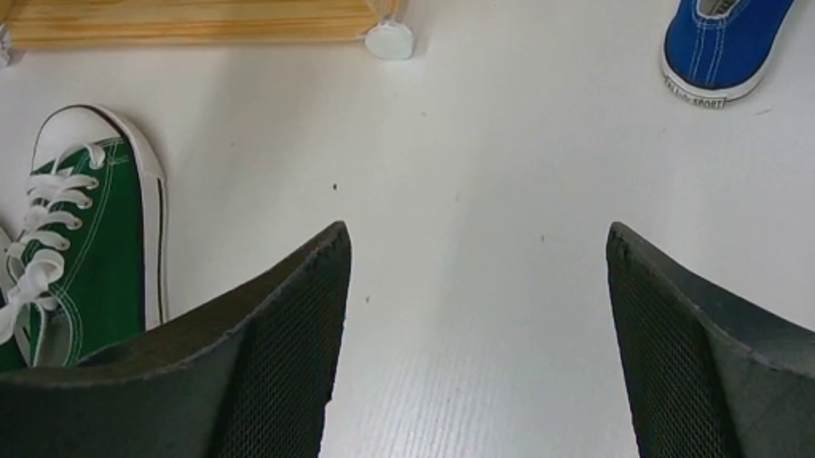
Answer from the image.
To avoid crossing, the arm entering from the image's left edge should take which object, the white round corner connector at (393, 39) or the green sneaker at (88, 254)? The green sneaker.
In a mirrored, selfie-style preview of this shot, which way from the green sneaker is the white round corner connector: left or right? Left.
